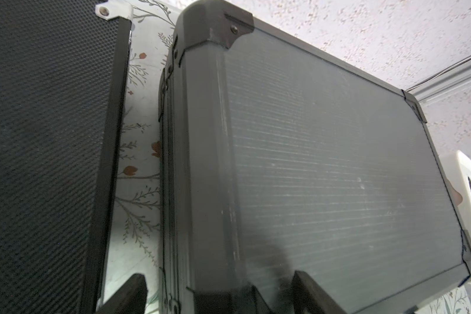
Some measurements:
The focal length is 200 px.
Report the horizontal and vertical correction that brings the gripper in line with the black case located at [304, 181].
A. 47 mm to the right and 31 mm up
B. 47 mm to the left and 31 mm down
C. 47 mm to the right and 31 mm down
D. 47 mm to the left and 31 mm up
A
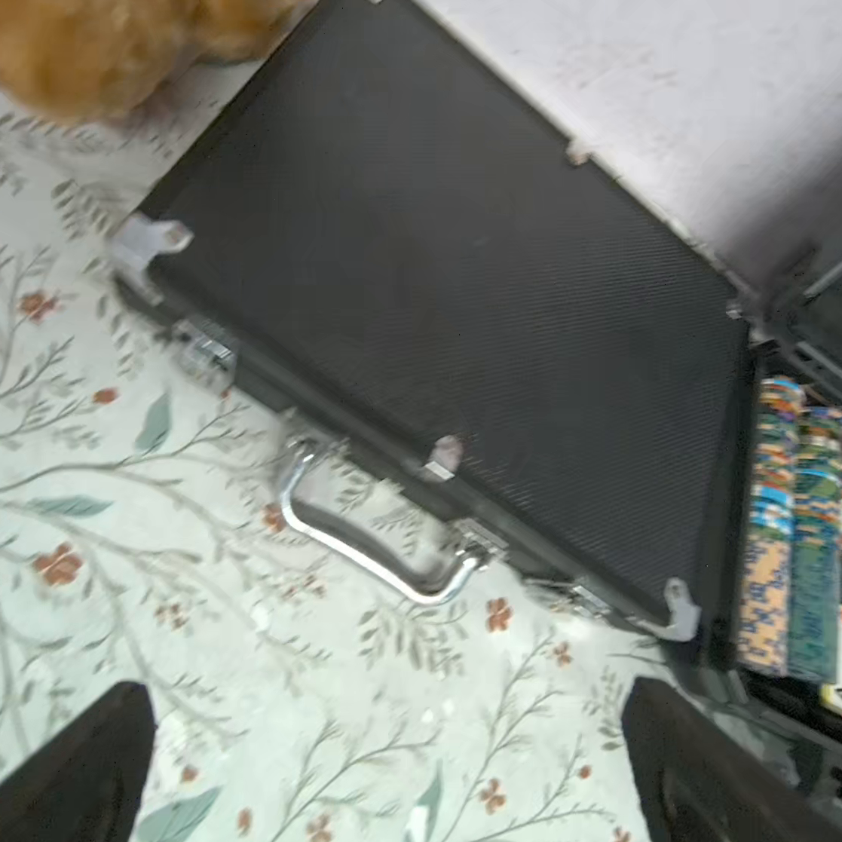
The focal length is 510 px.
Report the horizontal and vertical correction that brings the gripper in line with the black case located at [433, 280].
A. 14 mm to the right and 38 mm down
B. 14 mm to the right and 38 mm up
B
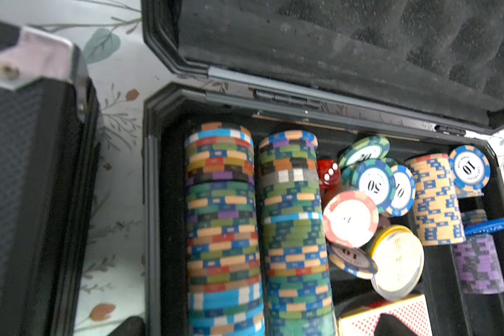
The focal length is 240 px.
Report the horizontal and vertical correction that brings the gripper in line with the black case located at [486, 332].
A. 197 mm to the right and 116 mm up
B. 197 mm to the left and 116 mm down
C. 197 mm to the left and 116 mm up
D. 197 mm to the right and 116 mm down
D
